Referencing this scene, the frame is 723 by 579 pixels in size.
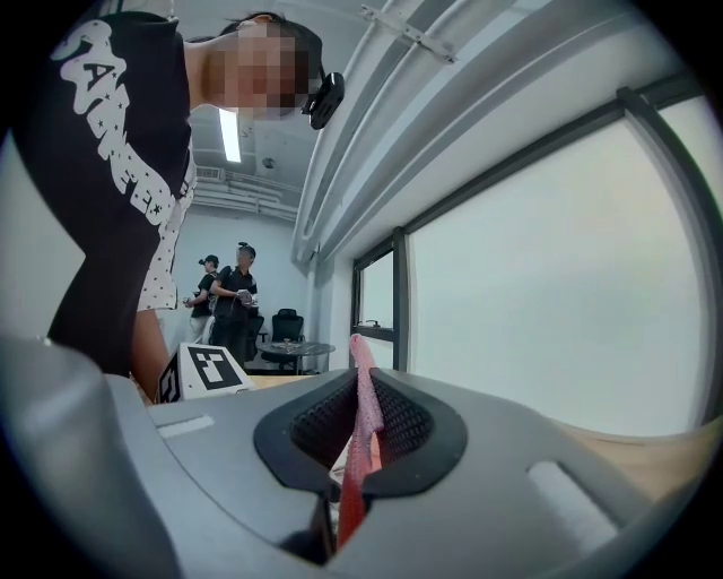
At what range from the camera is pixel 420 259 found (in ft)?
4.000

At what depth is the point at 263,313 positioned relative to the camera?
2422mm

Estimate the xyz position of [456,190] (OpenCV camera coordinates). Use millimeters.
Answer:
(554, -568, 857)

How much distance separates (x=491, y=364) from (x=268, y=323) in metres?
2.743

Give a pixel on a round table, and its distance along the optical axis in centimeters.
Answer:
(296, 351), 134.9 centimeters

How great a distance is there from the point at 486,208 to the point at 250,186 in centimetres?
303.5

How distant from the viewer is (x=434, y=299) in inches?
42.16

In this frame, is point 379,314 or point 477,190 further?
point 379,314

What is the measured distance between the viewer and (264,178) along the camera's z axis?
2270 mm

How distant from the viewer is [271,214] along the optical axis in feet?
8.139

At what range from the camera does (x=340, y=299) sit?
1.995 metres

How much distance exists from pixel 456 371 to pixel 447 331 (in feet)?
0.772

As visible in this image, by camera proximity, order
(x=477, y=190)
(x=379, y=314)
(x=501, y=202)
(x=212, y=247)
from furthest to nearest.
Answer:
(x=212, y=247)
(x=379, y=314)
(x=477, y=190)
(x=501, y=202)

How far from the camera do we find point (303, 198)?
4.210ft

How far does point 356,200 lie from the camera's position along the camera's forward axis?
131.6 centimetres

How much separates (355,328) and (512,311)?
1.569 meters

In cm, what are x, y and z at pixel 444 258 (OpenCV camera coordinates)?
(51.8, -18.0, 102.0)

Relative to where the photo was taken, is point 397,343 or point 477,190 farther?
point 397,343
